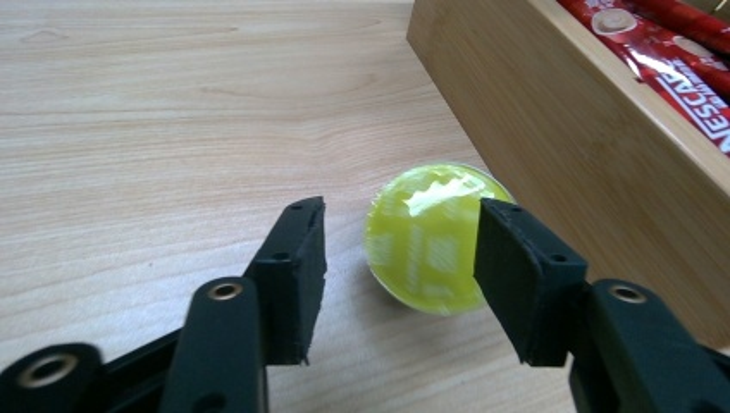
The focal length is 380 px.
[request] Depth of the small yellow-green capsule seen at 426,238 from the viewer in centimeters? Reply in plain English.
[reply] Roughly 10.9 cm.
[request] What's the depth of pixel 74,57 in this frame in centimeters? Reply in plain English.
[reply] Approximately 20.2 cm.
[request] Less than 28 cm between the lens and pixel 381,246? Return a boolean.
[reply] true
